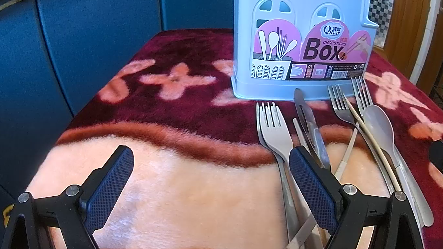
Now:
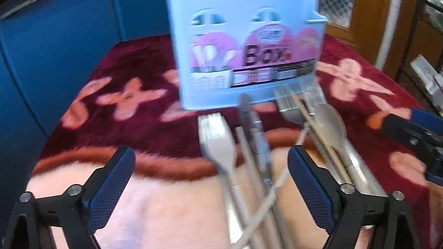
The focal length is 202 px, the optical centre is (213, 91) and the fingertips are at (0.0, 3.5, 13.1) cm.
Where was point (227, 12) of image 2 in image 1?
[294, 1]
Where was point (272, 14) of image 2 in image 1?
[334, 10]
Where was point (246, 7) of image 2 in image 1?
[311, 0]
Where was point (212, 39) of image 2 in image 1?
[277, 27]
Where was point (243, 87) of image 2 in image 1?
[298, 81]
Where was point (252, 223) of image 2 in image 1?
[310, 217]
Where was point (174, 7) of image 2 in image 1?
out of view
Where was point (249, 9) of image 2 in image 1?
[314, 2]
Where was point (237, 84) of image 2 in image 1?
[293, 77]
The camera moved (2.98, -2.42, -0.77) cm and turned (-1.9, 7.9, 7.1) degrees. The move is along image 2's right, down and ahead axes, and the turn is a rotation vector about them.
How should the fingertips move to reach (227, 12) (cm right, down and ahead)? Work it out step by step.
In image 1: (294, 1)
Lens distortion: too large to triangulate
Depth by eye ≈ 18.3 cm
Right of the camera ≈ 1.4 cm
Down from the camera ≈ -7.6 cm
Offset = (right, down, depth) − fingertips = (1.4, -7.6, 18.3) − (0.0, 3.5, 13.1) = (1.4, -11.1, 5.2) cm
Would the fingertips close on that exact spot? no
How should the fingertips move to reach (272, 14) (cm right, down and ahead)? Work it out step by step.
In image 1: (334, 10)
Lens distortion: too large to triangulate
Depth by eye ≈ 19.0 cm
Right of the camera ≈ 6.1 cm
Down from the camera ≈ -7.9 cm
Offset = (right, down, depth) − fingertips = (6.1, -7.9, 19.0) − (0.0, 3.5, 13.1) = (6.1, -11.4, 5.9) cm
Would the fingertips close on that exact spot? no
